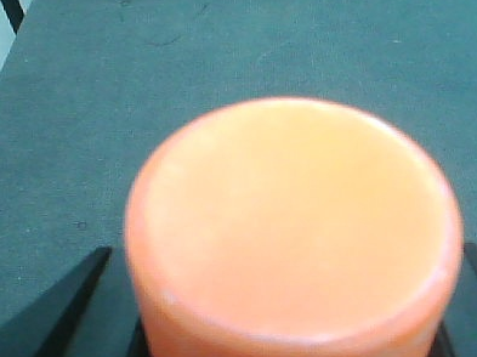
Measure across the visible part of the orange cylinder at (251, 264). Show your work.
True span ≈ 4.4 cm
Endpoints: (128, 264), (460, 264)
Apparent span = 460 - 128 = 332 px
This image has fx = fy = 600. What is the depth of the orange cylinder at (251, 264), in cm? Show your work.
Depth = focal length * true span / apparent span = 600 * 4.4 / 332 = 8.0 cm
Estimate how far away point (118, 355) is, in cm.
8.6
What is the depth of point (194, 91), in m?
0.608
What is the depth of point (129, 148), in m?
0.557
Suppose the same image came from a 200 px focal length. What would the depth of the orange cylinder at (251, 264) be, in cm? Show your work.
Depth = focal length * true span / apparent span = 200 * 4.4 / 332 = 2.7 cm
